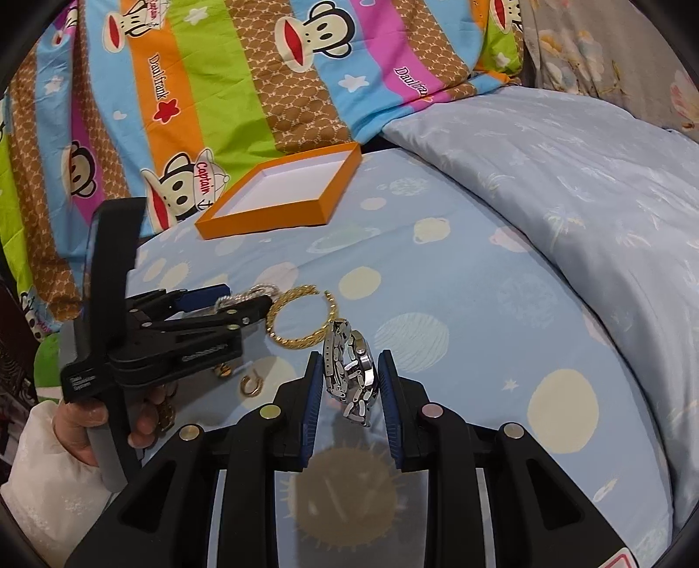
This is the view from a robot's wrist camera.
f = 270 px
Depth comparison of the spot at (x=413, y=352) and the spot at (x=229, y=186): the farther is the spot at (x=229, y=186).
From where the picture was taken, the spot at (x=417, y=240) is about 23.9 cm away.
The spot at (x=417, y=240) and the spot at (x=511, y=323) are 11.5 cm apart.
Looking through the camera, the spot at (x=509, y=403) is about 12.8 cm away.
Relative to the camera, the spot at (x=330, y=298) sits at a depth of 20.9 cm.
